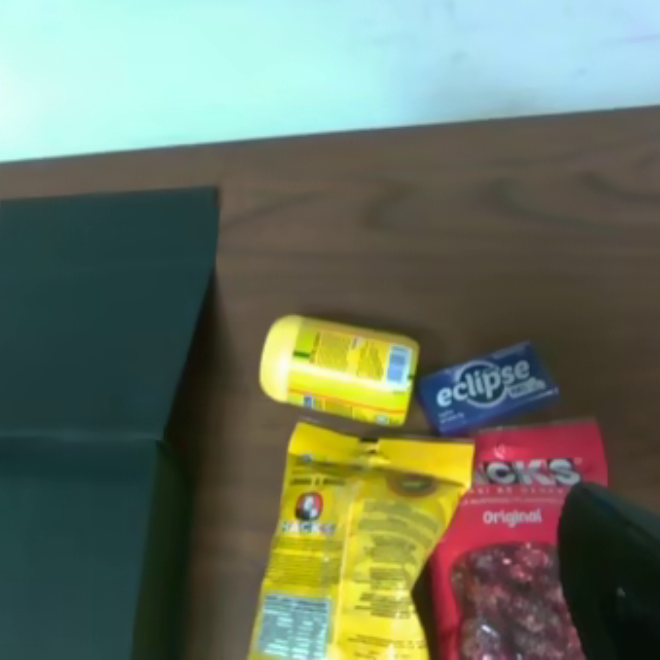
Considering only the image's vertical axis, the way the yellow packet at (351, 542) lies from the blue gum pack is down.
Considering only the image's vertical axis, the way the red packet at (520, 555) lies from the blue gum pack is down.
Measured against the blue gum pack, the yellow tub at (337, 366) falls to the left in the image.
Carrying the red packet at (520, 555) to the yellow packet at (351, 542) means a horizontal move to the left in the frame.
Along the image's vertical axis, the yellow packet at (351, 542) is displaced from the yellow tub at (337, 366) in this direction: down.
